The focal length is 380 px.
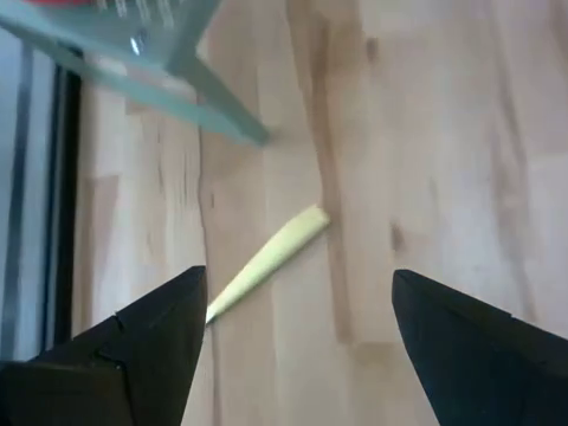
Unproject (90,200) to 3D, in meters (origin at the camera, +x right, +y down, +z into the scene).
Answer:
(-0.179, -0.012, 0.344)

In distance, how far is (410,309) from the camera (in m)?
0.097

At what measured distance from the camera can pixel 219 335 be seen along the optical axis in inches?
11.24

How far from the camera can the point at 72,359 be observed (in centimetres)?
5.6

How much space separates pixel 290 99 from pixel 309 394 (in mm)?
220

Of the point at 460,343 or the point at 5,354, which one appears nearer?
the point at 460,343

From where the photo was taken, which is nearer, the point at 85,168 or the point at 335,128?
the point at 335,128

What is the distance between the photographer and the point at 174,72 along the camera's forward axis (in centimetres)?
18.6

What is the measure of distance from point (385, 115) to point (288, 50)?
10.0cm

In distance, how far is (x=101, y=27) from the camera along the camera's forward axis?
19.2 centimetres

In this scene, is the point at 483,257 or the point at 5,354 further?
the point at 5,354

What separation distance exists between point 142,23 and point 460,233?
0.736ft

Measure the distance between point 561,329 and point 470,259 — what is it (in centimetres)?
6.1

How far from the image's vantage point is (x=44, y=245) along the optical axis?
1.149 ft

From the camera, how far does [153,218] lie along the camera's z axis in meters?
0.321

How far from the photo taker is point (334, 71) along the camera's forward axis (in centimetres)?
30.2

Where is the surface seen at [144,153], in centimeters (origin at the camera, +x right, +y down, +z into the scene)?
(-12.5, -5.4, 33.7)

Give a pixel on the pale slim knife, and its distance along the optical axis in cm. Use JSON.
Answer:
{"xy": [265, 263], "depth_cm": 27.7}
